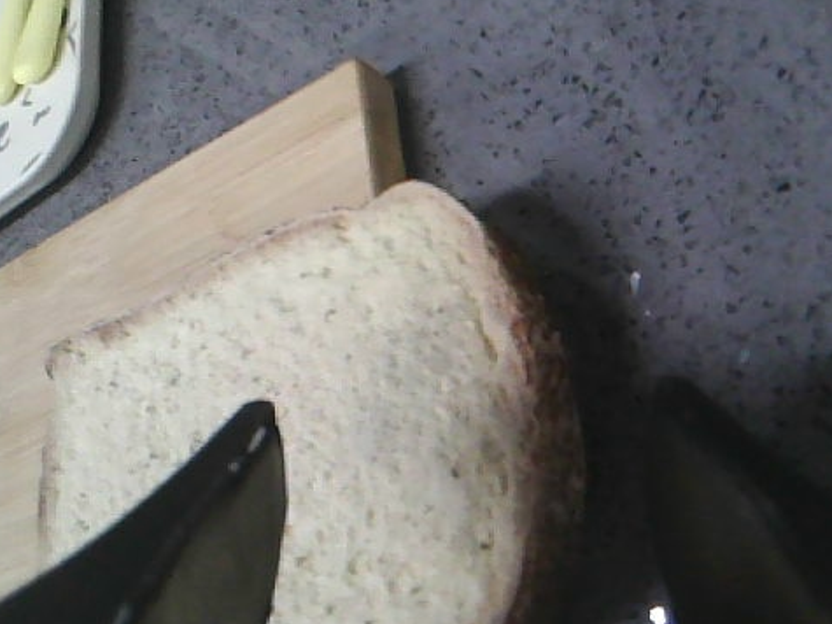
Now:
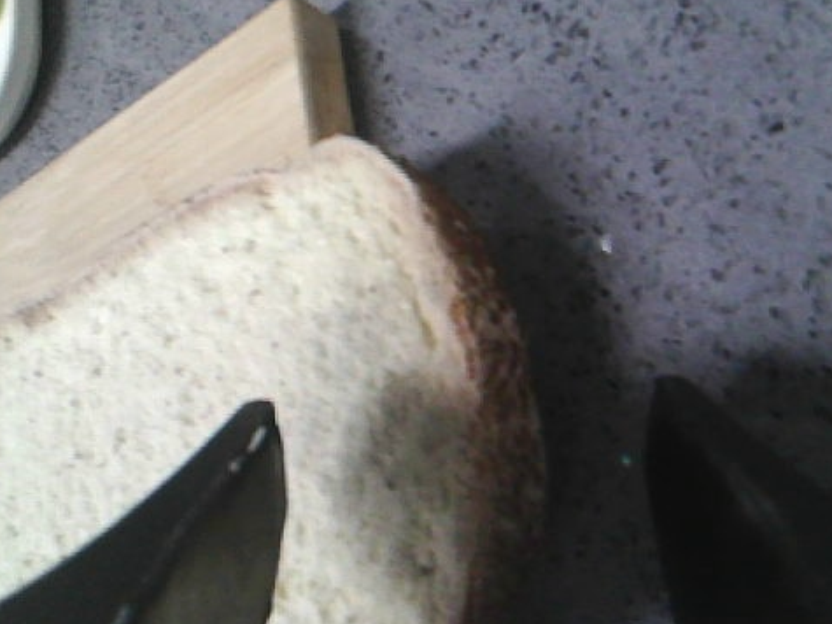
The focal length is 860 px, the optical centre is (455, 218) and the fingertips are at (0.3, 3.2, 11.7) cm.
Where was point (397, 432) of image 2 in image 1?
[461, 430]
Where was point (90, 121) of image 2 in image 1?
[147, 162]
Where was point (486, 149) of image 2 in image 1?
[527, 198]
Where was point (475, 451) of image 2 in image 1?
[531, 444]
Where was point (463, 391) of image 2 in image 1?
[521, 395]
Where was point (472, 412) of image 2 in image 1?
[529, 412]
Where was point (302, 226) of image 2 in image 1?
[375, 256]
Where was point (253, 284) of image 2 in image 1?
[329, 305]
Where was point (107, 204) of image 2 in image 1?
[174, 236]
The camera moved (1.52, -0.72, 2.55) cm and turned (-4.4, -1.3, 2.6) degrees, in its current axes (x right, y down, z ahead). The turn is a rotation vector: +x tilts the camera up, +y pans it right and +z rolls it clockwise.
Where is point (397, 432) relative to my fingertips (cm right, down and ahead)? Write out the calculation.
Same point in image 1: (461, 430)
Lens distortion: small
Without the rotation = (461, 430) rotated by (4.4, 1.3, -2.6) degrees = (488, 360)
Disparity in x = 488 - 397 = 91 px
Pixels from centre = 488 - 455 = 33 px
Depth = (focal length × move right - pixels from centre × move ahead) / disparity = (860 × 1.52 - 33 × 2.55) / 91 = (1307.2 - 84.15) / 91 = 1223.05 / 91 = 13.4 cm
Right of the camera = (x - centre x) × depth / focal length = (397 - 455) × 13.4 / 860 = -0.9 cm
Down from the camera = (y - centre y) × depth / focal length = (432 - 218) × 13.4 / 860 = 3.3 cm
From the fingertips = (right, down, depth) - fingertips = (-0.9, 3.3, 13.4) - (0.3, 3.2, 11.7) = (-1.2, 0.1, 1.7) cm
Between the fingers? no
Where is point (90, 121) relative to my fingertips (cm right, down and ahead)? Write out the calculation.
Same point in image 1: (147, 162)
Lens distortion: small
Without the rotation = (147, 162) rotated by (4.4, 1.3, -2.6) degrees = (163, 110)
Disparity in x = 163 - 90 = 73 px
Pixels from centre = 163 - 455 = -292 px
Depth = (focal length × move right - pixels from centre × move ahead) / disparity = (860 × 1.52 - (-292) × 2.55) / 73 = (1307.2 - (-744.6)) / 73 = 2051.8 / 73 = 28.1 cm
Right of the camera = (x - centre x) × depth / focal length = (90 - 455) × 28.1 / 860 = -11.9 cm
Down from the camera = (y - centre y) × depth / focal length = (121 - 218) × 28.1 / 860 = -3.2 cm
From the fingertips = (right, down, depth) - fingertips = (-11.9, -3.2, 28.1) - (0.3, 3.2, 11.7) = (-12.2, -6.4, 16.4) cm
Between the fingers? no
